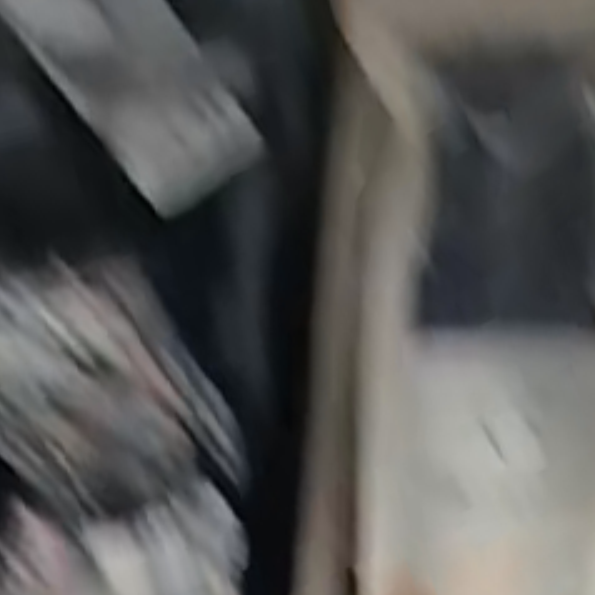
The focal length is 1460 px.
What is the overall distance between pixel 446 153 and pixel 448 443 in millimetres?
81

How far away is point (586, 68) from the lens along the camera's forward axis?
1.251 feet

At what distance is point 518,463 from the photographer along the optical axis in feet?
1.350

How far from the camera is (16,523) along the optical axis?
1.338ft

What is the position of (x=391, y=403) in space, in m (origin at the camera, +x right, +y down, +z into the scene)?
(0.027, 0.030, 0.415)

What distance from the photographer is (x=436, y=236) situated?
40.0cm

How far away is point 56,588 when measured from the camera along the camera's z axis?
16.03 inches

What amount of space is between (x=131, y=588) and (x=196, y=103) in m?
0.149

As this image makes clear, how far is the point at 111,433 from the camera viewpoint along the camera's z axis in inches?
15.12

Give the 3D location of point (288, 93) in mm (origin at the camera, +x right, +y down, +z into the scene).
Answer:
(-3, -75, 553)

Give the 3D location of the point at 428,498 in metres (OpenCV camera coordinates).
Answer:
(0.037, 0.058, 0.416)

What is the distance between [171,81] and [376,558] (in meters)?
0.151

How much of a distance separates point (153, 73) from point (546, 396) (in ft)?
0.467

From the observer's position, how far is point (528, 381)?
406 mm

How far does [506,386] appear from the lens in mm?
404

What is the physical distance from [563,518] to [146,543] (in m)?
0.120

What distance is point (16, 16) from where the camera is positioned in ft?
1.171

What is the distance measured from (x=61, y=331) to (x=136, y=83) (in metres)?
0.083
